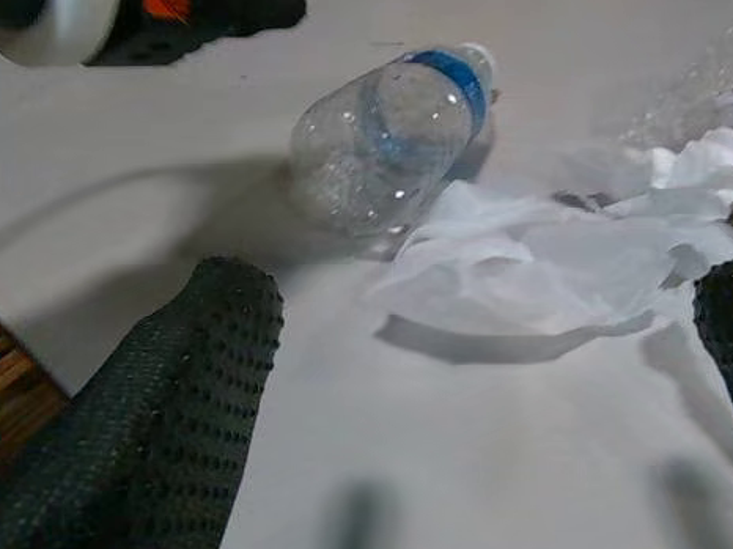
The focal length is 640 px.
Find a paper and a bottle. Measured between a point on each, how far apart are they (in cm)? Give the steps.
Paper: pixel (579, 255), depth: about 20.4 cm
Bottle: pixel (384, 145), depth: about 23.7 cm
Difference across the image: about 7.7 cm
Depth difference = 23.7 - 20.4 = 3.3 cm
Distance = sqrt(difference across the image^2 + depth difference^2) = sqrt(7.7^2 + 3.3^2) = 8.4 cm
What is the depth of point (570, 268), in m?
0.20
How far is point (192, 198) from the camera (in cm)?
27.1
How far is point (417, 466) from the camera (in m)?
0.16
